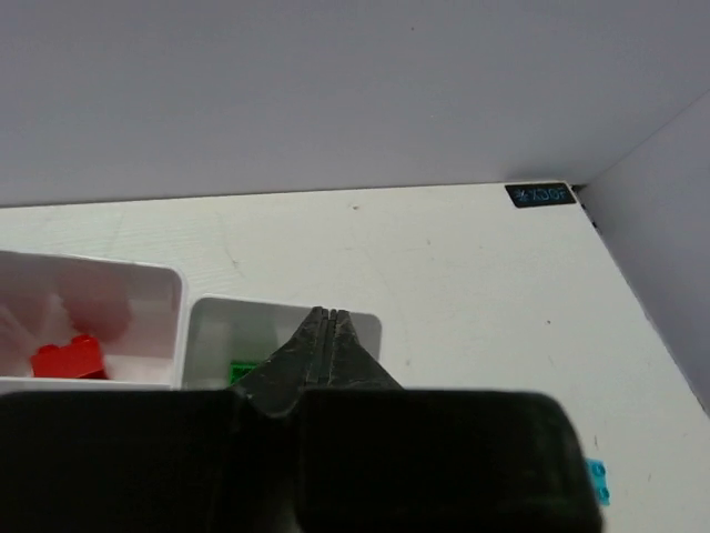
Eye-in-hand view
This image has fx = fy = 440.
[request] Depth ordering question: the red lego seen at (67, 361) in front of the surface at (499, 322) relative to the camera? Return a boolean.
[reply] true
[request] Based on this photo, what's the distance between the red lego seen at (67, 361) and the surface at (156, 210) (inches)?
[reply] 6.4 inches
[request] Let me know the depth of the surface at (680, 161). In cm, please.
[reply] Looks like 50.5 centimeters.
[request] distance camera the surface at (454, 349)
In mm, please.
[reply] 389 millimeters, roughly.
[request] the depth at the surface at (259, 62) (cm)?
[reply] I'd estimate 27.4 centimeters.
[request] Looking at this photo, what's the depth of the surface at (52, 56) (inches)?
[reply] It's 9.1 inches away.
